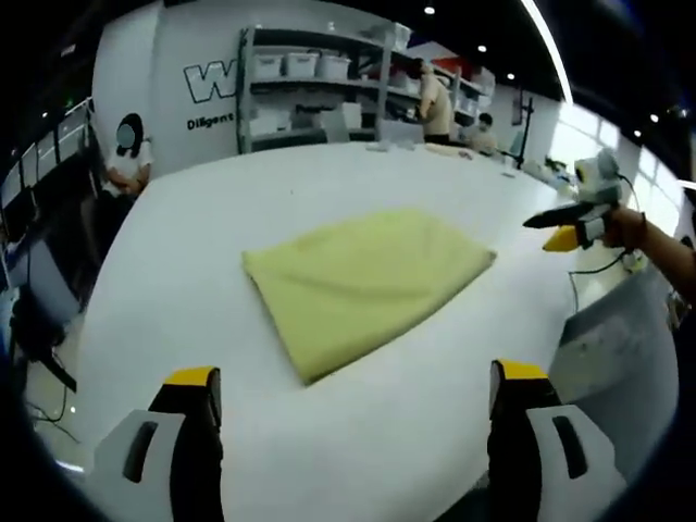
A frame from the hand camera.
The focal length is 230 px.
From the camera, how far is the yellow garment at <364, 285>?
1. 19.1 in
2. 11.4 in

2. 11.4 in

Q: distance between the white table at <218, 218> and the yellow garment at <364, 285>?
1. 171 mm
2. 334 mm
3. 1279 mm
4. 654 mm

2. 334 mm

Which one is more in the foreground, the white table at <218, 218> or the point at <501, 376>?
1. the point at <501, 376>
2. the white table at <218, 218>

1. the point at <501, 376>

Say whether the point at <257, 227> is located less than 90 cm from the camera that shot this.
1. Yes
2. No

1. Yes

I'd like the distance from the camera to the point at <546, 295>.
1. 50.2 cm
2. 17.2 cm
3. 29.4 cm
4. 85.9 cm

3. 29.4 cm

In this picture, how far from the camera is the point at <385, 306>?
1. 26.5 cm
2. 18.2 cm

1. 26.5 cm

